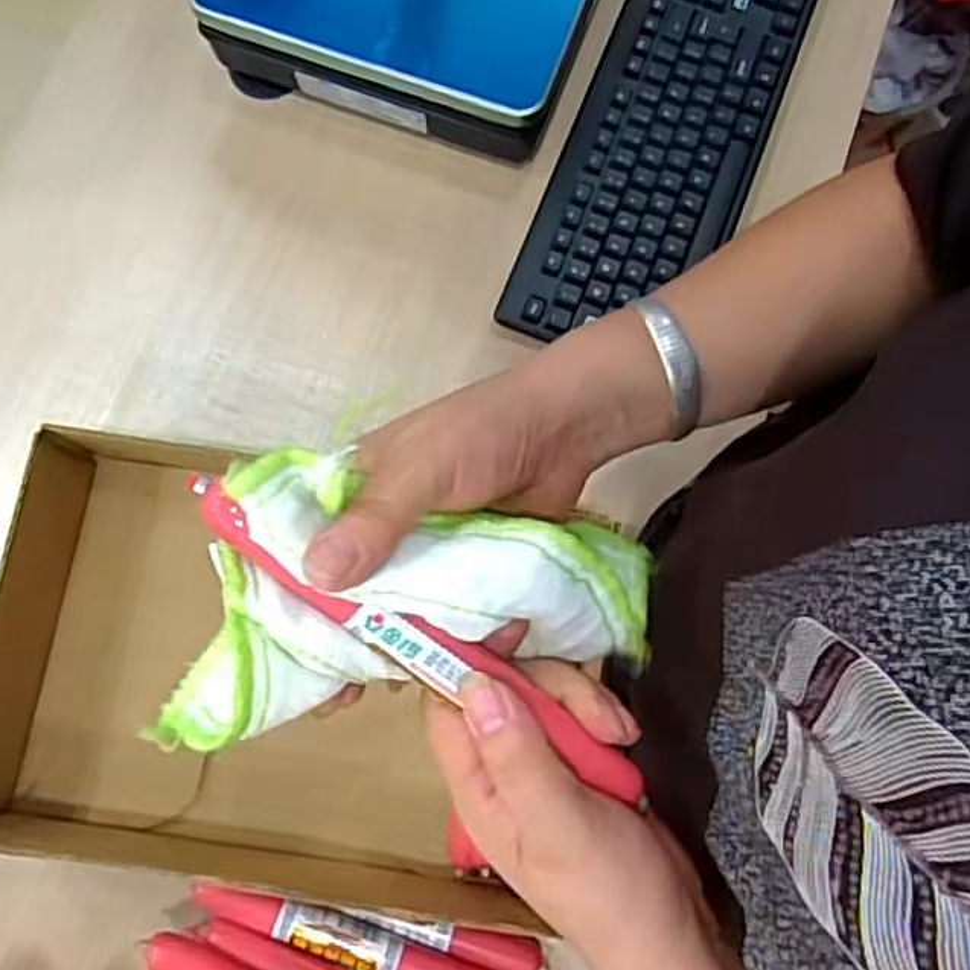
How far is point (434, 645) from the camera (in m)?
0.29
